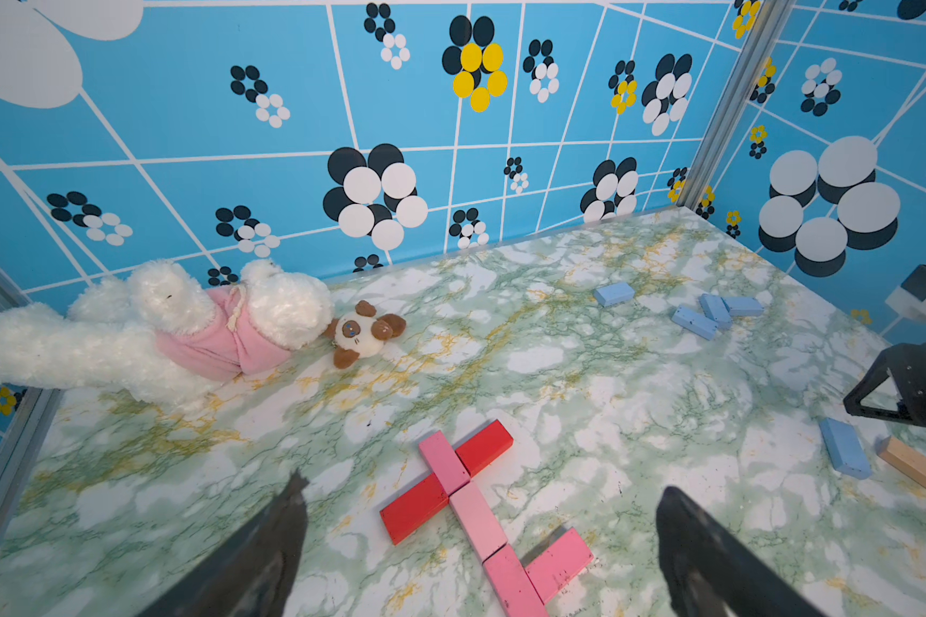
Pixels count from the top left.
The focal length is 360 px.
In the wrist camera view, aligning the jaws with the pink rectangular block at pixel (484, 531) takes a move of 0.01 m right and 0.25 m down.
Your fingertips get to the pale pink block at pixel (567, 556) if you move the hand 0.09 m right, 0.26 m down and 0.14 m forward.
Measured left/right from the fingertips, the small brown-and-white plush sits 0.15 m left.
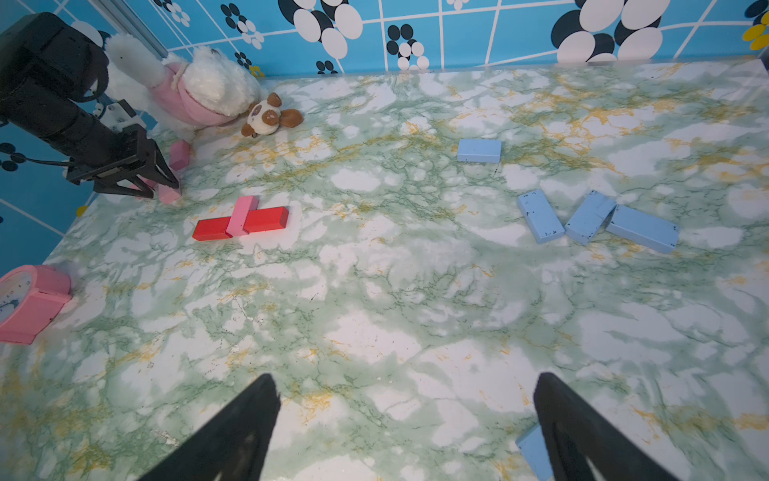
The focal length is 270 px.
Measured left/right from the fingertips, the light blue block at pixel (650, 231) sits 0.27 m right.
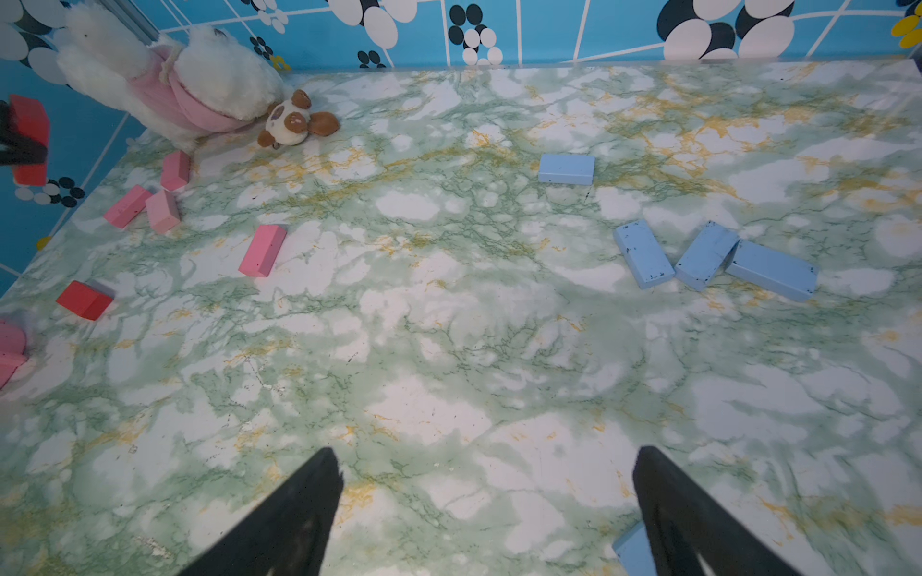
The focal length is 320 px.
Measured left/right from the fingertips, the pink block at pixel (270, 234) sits 0.25 m left.
